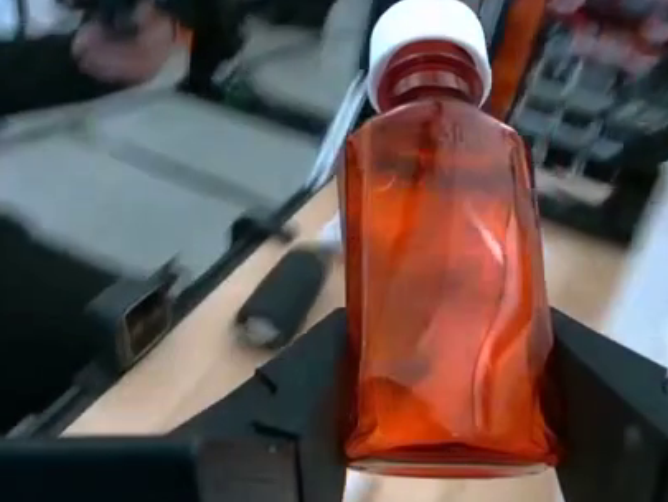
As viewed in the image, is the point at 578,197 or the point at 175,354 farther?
the point at 578,197

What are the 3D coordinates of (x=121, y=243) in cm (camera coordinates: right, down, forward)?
(-71.4, -2.7, 188.2)

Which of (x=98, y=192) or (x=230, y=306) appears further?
(x=98, y=192)

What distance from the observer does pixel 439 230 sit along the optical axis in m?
0.09

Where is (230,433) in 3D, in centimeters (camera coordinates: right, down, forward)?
(-1.1, 2.0, 6.0)

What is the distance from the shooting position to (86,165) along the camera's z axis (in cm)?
227.5

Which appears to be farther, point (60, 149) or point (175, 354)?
point (60, 149)

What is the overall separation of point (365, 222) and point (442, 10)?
0.06 meters

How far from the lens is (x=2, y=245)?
0.71 metres

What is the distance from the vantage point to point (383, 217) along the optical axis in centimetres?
9.2

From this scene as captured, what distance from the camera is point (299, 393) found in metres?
0.07

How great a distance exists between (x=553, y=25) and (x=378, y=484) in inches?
85.57

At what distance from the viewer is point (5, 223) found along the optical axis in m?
0.74

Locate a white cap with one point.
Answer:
(429, 27)

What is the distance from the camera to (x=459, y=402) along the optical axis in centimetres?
7.7

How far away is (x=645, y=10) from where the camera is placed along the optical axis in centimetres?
179.9

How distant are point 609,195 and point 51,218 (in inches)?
72.54

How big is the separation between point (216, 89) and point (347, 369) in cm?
75.8
